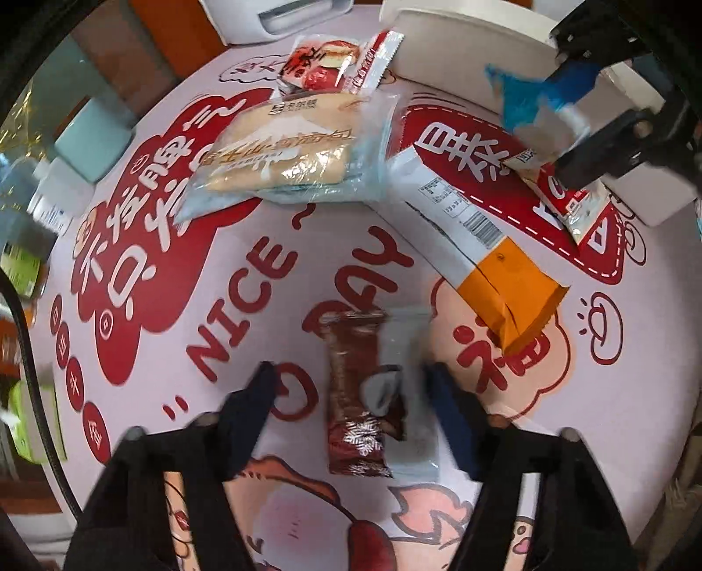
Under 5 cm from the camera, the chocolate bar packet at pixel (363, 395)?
no
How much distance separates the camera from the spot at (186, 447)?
approximately 6.1 cm
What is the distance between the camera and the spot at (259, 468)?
approximately 12.0 cm
